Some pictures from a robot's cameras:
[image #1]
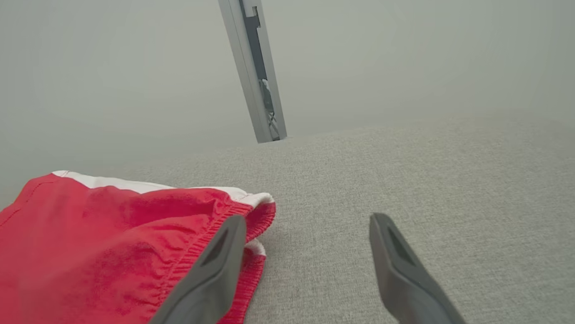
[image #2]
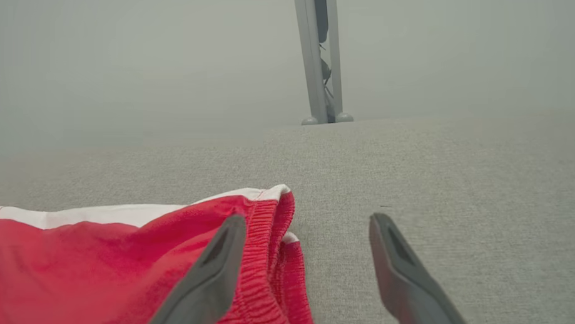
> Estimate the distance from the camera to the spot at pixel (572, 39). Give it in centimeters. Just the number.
53.4
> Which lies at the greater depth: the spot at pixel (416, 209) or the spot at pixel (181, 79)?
spot at pixel (181, 79)
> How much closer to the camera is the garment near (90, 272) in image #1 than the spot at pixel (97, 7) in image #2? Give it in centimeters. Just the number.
45.3
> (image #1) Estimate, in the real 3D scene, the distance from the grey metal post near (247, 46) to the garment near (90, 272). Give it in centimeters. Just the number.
54.4
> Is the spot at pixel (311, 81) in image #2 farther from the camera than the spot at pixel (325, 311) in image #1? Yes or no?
yes
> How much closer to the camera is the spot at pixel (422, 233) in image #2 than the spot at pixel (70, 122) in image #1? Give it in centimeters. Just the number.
47.1
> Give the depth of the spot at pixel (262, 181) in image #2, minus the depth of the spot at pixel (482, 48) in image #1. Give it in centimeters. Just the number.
-32.3
